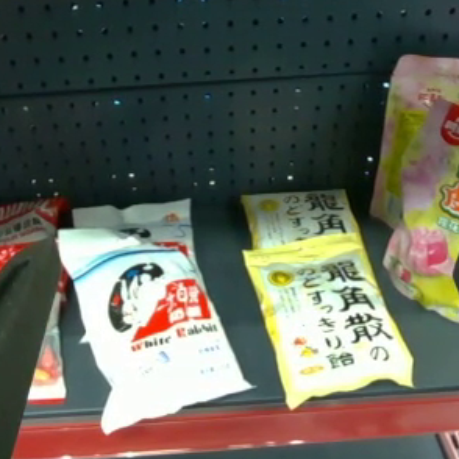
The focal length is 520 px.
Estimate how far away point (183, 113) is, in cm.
54.2
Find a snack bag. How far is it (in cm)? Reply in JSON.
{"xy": [339, 345], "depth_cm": 46.7}
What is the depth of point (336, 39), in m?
0.501
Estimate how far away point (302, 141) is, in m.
0.578
